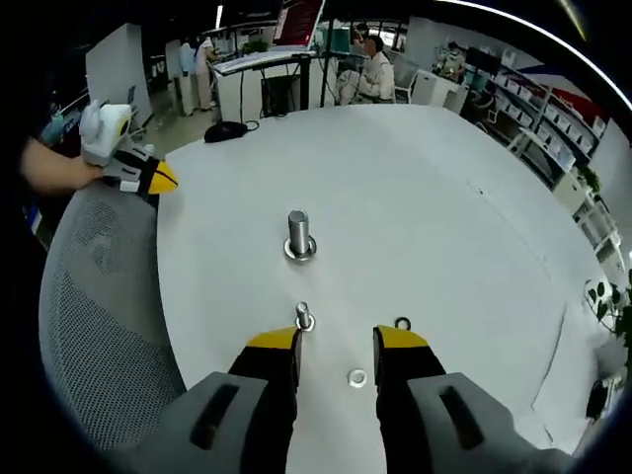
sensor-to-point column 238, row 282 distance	21.7 centimeters
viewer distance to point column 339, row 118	50.3 centimeters
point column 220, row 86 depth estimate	139.9 centimeters
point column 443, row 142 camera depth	48.8 centimeters
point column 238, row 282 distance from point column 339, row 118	48.7 centimeters
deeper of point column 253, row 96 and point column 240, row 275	point column 253, row 96
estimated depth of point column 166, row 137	222.3 centimeters
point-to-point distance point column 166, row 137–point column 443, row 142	357.2 centimeters
